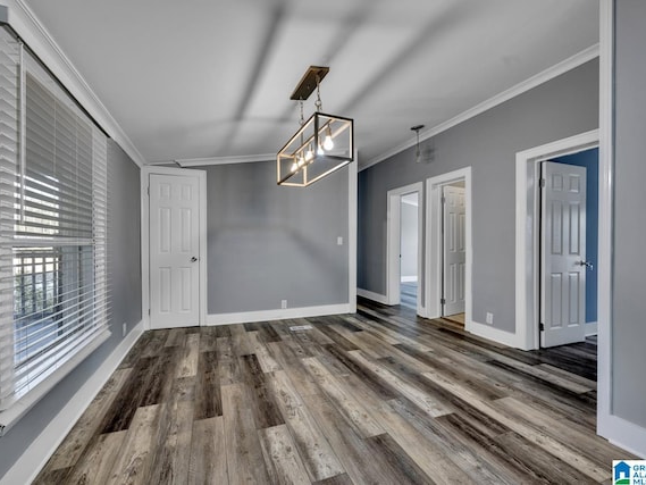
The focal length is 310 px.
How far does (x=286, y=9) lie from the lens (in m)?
1.66

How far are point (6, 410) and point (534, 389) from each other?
3.13 meters

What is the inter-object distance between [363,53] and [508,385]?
2.70m

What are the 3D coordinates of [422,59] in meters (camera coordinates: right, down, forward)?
(0.77, -1.41, 2.39)

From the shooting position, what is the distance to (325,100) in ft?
9.48

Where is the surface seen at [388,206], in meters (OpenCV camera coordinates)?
(1.12, -0.62, 5.29)

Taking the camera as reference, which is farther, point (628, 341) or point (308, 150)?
point (308, 150)

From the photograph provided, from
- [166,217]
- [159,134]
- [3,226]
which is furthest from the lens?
[166,217]

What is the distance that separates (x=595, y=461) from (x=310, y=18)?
9.20 feet

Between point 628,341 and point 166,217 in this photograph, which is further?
point 166,217

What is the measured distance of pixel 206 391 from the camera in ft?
7.56

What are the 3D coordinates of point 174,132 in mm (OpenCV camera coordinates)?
(-1478, -1090, 2996)

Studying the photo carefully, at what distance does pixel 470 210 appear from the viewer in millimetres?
3762

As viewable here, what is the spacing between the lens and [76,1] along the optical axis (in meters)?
1.35

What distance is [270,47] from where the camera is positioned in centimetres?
193

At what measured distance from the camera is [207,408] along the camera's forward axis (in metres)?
2.07

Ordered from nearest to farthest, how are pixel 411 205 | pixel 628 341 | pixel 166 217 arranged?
pixel 628 341 → pixel 166 217 → pixel 411 205

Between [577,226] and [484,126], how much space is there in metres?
1.50

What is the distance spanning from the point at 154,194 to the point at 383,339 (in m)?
3.37

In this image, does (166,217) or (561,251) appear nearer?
(561,251)

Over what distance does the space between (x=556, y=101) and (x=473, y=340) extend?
8.14ft

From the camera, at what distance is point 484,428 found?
6.11ft

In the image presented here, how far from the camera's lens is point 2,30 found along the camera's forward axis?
125cm
